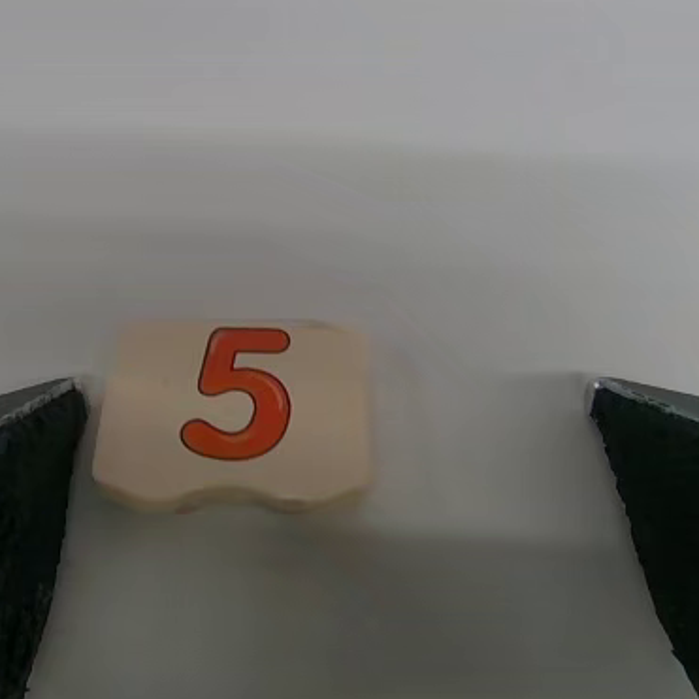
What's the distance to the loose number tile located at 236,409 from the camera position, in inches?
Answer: ~3.9 inches.
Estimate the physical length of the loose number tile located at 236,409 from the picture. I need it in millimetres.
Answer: ~36 millimetres.
